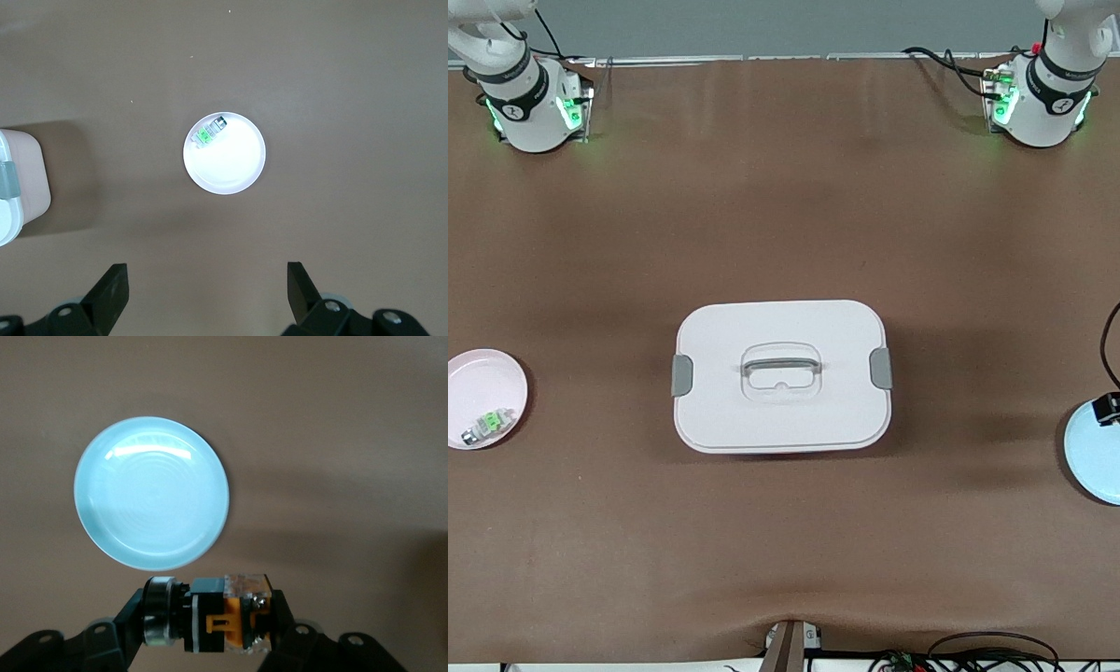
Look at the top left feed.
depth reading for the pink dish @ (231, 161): 626 mm
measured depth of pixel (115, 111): 613 mm
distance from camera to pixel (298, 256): 652 mm
